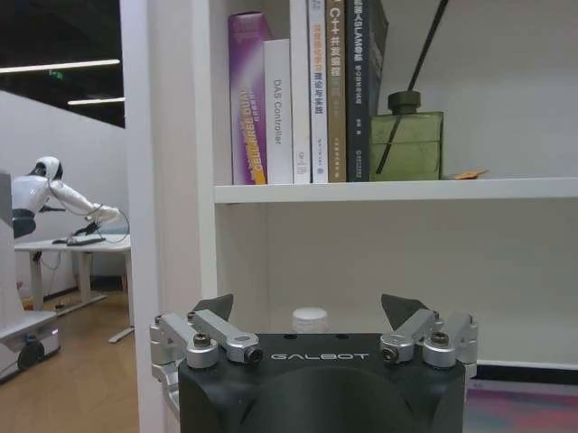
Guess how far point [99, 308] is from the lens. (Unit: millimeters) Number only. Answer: 3341
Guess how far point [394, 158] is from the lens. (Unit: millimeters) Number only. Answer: 446
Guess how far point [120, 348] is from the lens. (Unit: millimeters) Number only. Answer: 2488
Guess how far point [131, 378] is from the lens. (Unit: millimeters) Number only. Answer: 2064
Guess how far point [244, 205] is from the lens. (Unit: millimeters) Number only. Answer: 470
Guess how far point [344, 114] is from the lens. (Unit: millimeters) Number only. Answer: 391
